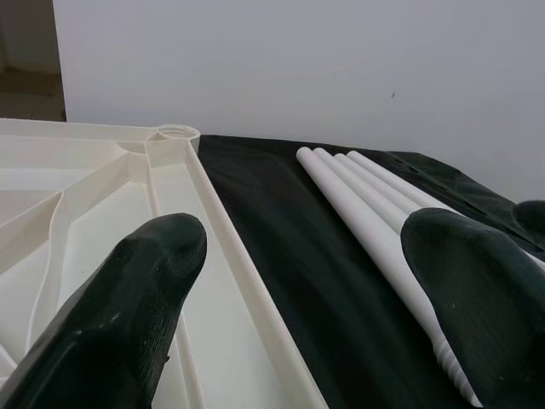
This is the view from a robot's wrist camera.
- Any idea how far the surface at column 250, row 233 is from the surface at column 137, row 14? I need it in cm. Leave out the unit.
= 34.1
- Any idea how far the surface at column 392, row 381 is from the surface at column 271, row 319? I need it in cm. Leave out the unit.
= 7.9
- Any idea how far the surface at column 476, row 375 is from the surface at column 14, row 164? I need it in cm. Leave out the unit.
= 40.8
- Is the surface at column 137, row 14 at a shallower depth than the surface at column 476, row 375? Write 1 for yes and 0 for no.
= 0
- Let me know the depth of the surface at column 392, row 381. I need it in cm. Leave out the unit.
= 20.3
